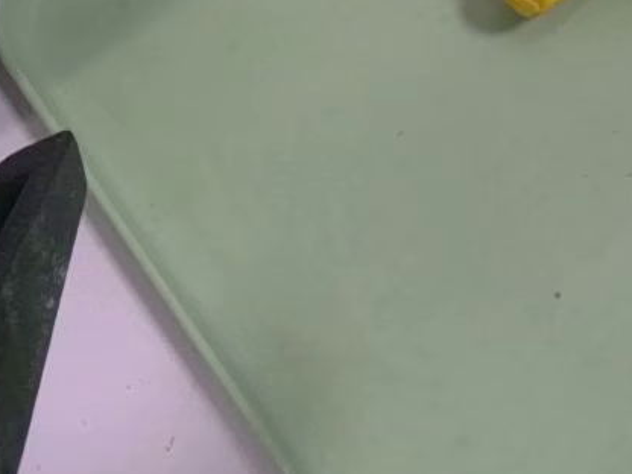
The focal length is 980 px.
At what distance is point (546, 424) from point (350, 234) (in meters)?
0.076

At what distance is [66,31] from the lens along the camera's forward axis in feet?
1.007

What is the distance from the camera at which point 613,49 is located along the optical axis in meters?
0.290

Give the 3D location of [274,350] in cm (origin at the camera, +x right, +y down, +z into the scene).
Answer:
(-1.1, 3.1, 27.5)

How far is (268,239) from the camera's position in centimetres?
28.4

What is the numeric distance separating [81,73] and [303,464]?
5.33 inches

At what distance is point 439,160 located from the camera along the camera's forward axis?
0.286 m

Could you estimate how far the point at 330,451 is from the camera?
0.267m

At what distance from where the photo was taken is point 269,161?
29.0 cm

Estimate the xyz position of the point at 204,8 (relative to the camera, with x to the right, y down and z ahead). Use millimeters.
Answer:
(-34, -71, 305)

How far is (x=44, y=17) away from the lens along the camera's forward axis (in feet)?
1.012

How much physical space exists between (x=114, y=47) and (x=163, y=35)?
0.015 metres

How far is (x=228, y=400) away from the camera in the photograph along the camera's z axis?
0.276 metres

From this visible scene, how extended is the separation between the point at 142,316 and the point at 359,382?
6.5 centimetres

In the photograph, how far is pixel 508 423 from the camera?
0.265m

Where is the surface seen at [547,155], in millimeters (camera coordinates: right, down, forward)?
(68, -24, 284)

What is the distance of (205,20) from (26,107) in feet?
0.201

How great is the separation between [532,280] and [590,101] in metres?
0.058
